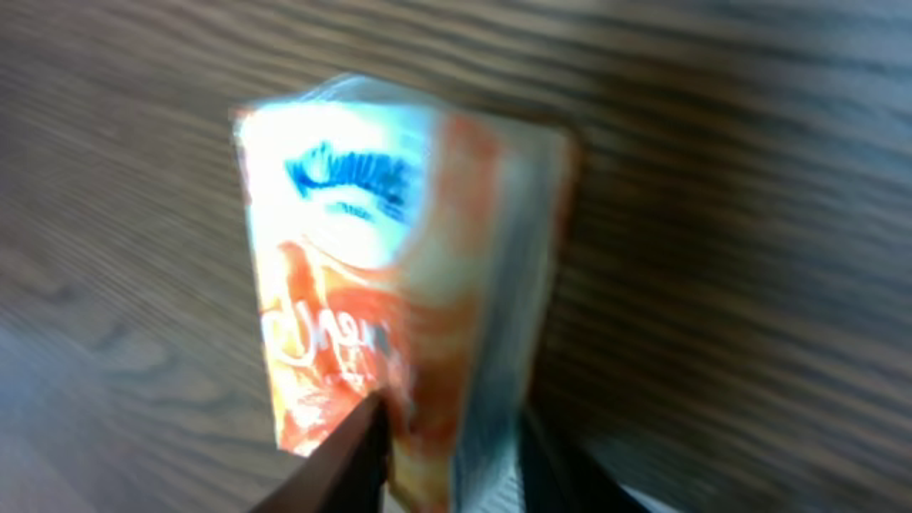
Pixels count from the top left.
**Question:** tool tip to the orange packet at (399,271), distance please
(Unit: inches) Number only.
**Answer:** 1.6

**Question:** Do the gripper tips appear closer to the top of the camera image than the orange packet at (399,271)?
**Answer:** no

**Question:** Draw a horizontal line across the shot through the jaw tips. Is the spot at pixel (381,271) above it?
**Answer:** yes

